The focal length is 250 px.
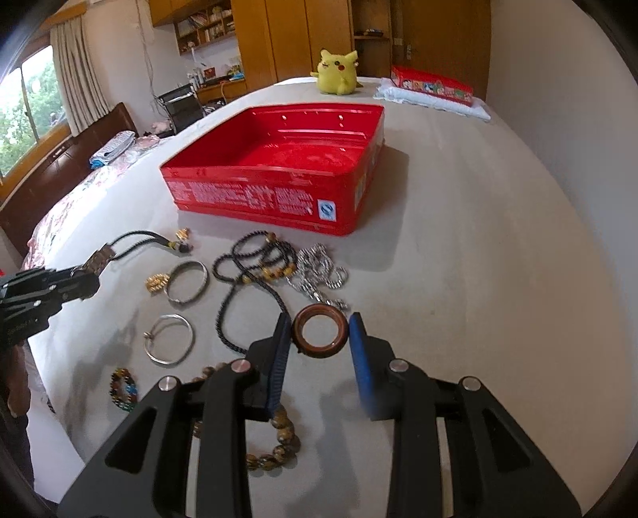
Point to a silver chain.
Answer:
[319,271]

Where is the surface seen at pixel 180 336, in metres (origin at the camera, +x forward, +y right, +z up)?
(0.172, -0.116, -0.062)

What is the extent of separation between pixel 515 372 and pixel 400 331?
10.3 cm

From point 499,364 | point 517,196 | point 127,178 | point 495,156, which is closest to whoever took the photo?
point 499,364

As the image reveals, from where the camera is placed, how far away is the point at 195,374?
5.94 inches

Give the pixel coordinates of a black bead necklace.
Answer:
(255, 271)

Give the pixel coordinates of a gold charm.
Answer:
[156,282]

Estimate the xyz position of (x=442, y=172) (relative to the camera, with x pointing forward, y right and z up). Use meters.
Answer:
(0.295, 0.170, 0.124)

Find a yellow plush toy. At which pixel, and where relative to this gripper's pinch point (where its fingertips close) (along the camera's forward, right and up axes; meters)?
[337, 71], offset (0.429, 0.049, 0.591)

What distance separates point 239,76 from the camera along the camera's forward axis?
1968mm

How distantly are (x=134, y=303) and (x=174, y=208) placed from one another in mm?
153

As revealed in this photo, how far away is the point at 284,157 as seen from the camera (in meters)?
0.353

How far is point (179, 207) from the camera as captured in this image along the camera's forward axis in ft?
0.936

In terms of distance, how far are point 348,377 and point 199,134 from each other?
2.080ft

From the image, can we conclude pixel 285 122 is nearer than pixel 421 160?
No

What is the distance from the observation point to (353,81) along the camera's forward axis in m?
0.594

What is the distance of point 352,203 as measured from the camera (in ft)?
0.682

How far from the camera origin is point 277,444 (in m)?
0.119

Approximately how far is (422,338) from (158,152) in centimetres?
68.7

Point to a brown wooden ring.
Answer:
(319, 330)

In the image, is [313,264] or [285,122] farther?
[285,122]

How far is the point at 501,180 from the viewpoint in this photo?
0.937 feet
